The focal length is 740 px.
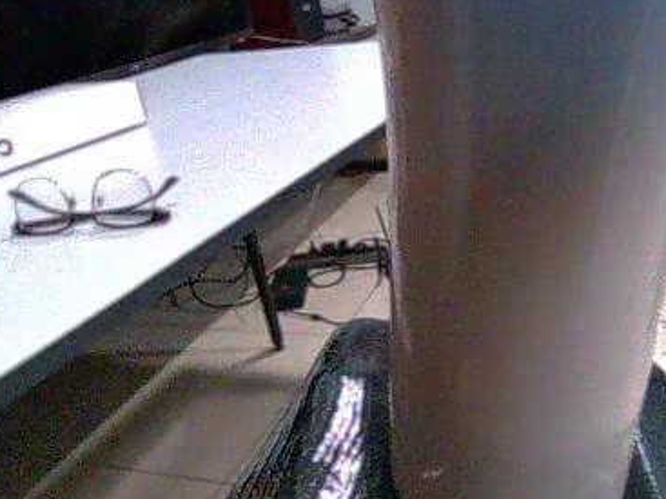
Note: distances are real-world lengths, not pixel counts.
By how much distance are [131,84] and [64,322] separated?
1.697 feet

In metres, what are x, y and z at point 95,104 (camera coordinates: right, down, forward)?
(-0.261, -0.160, 0.867)

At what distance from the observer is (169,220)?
569 mm

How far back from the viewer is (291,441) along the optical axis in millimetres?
66

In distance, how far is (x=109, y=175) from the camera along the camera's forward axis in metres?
0.709

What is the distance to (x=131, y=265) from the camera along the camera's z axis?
1.657ft

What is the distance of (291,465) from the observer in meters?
0.063

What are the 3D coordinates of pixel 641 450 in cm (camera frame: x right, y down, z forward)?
(2.5, 1.7, 5.8)

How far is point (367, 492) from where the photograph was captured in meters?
0.061

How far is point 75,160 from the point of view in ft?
2.610

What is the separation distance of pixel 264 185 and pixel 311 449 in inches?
21.93

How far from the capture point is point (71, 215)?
0.611m

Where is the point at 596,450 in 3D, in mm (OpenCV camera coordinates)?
(20, 16, 55)

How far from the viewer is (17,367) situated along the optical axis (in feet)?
1.329
